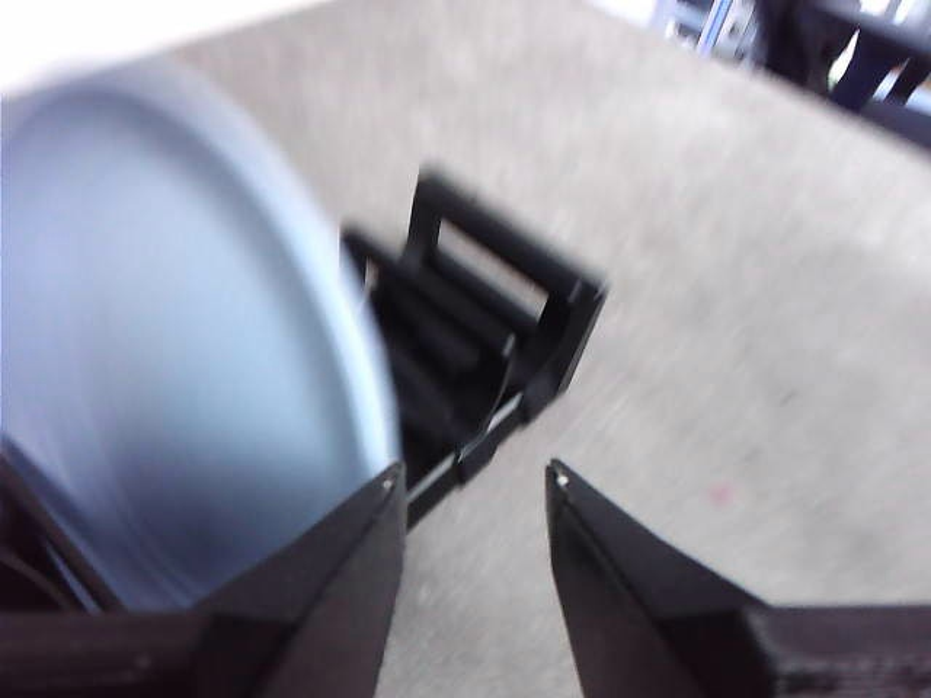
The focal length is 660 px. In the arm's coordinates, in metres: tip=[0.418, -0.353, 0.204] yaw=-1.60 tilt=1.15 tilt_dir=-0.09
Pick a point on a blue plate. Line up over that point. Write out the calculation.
Blue plate: at (162, 335)
Spot straight below the gripper: below the image
Gap right in the image ≈ -0.096 m
Gap up in the image ≈ 0.088 m
Image right, in the arm's axes = (cos(yaw), sin(yaw)) = (cos(-1.60), sin(-1.60)) = (-0.029, -1.000)
Image up, in the arm's axes = (-sin(yaw), cos(yaw)) = (1.000, -0.029)
Move = gap right * image right + gap up * image up = -0.096 * (-0.029, -1.000) + 0.088 * (1.000, -0.029) = (0.091, 0.093) m
Target = tip + move = (0.418, -0.353) + (0.091, 0.093) = (0.509, -0.260) m
Length of the move = sqrt(0.091^2 + 0.093^2) = 0.130 m
Already lined up (within 0.02 m)? 0.130 >= 0.02, so no
